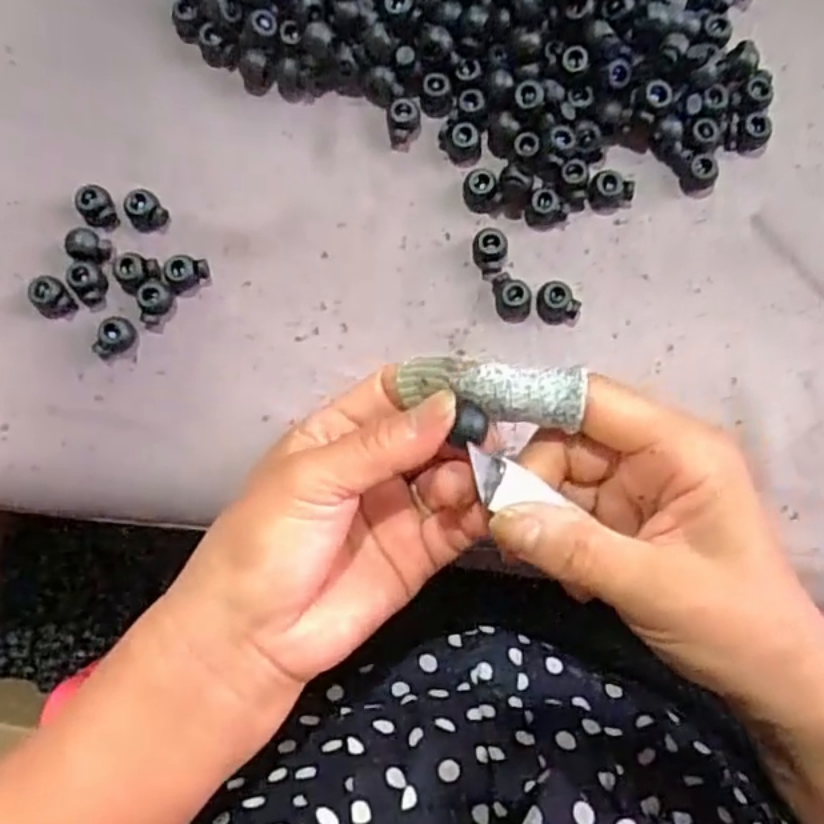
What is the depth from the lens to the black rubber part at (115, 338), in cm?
33.8
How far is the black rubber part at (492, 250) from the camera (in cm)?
34.0
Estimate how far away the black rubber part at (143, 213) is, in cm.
34.5
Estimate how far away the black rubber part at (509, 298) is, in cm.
33.6
